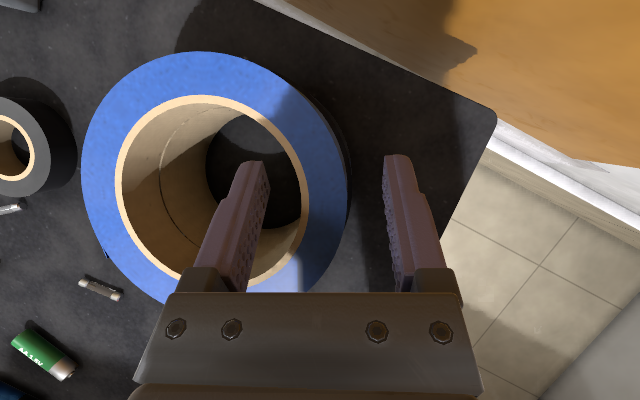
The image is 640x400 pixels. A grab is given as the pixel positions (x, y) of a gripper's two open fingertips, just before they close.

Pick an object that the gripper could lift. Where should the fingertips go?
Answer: [[8, 318], [94, 380]]

